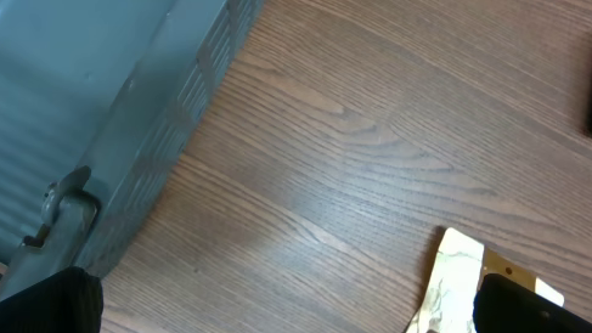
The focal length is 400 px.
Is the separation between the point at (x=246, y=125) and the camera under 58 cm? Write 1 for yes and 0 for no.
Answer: 1
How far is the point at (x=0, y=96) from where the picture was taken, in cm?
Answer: Depth: 37.2 cm.
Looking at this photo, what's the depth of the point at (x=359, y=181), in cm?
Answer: Around 41.7 cm.
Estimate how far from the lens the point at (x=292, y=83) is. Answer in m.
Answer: 0.416 m, roughly.
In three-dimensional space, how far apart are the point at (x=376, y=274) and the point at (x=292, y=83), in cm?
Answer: I'd say 21.7 cm.
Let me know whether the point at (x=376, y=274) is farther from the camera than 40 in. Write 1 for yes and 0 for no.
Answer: 0
